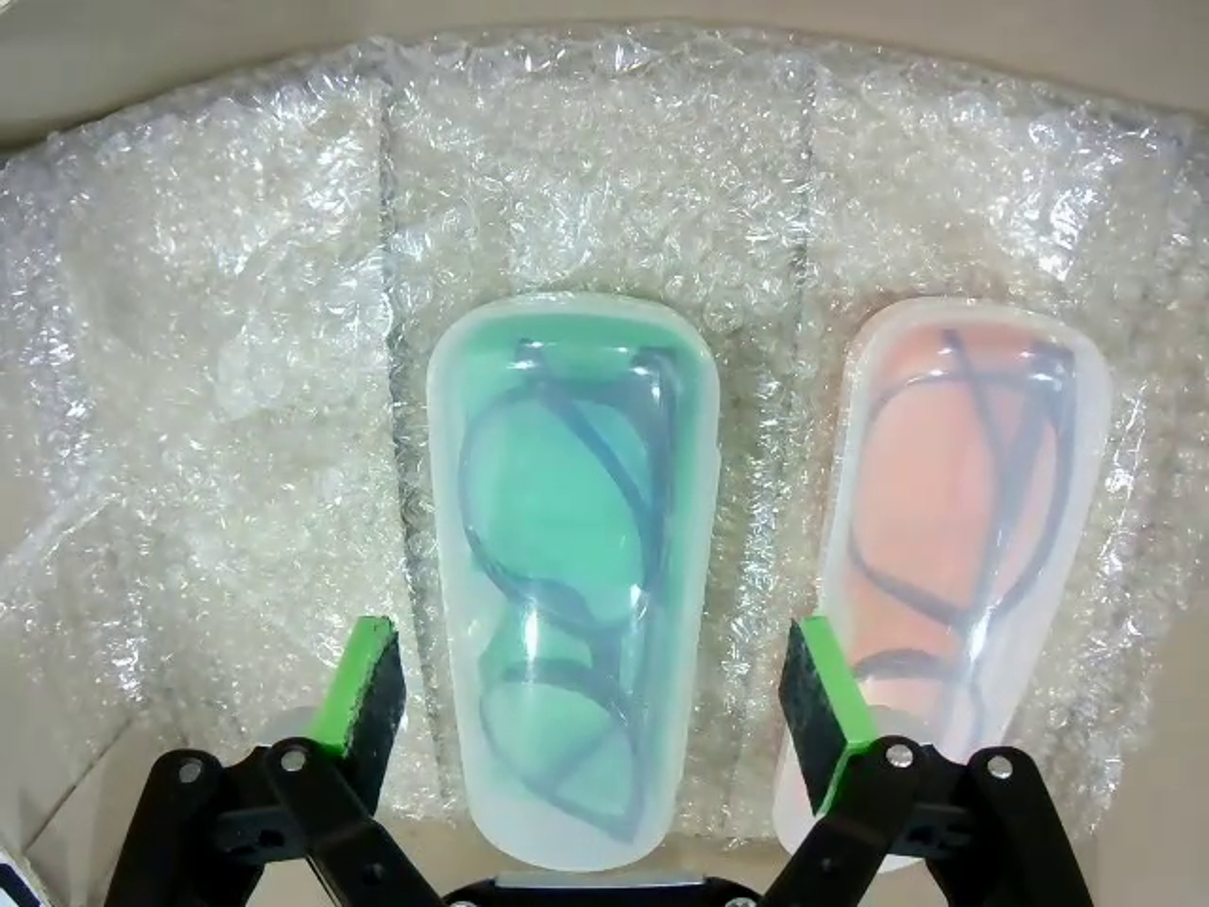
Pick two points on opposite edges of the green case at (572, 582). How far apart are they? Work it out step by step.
Actual size ≈ 6.7 cm
Endpoints: (441, 582), (705, 582)
Size in pixels = 705 − 441 = 264 px
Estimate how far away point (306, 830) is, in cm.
7.5
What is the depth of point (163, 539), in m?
0.183
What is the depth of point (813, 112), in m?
0.128
